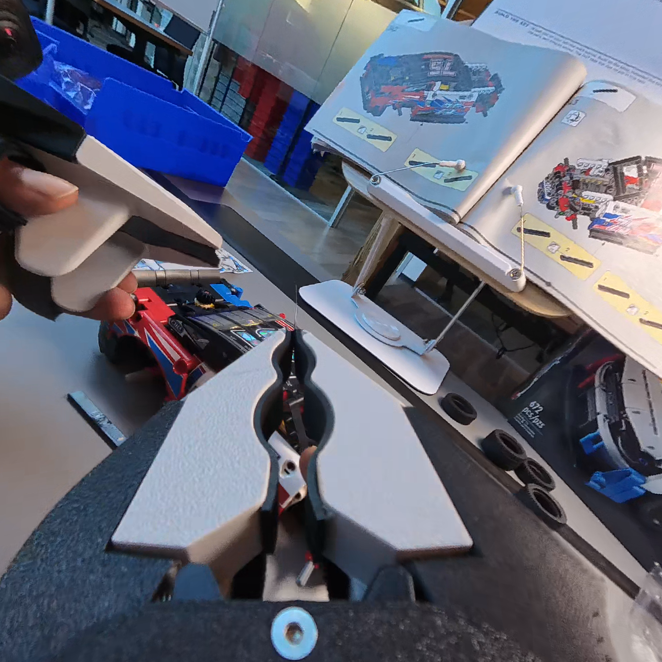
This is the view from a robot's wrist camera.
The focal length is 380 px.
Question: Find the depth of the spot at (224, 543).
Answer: The picture puts the spot at (224, 543) at a depth of 6.1 centimeters.

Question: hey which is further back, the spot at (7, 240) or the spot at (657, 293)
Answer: Looking at the spot at (7, 240) and the spot at (657, 293), the one further back is the spot at (657, 293).

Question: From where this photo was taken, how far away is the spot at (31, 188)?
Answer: The distance from the camera to the spot at (31, 188) comes out to 13.6 centimeters.

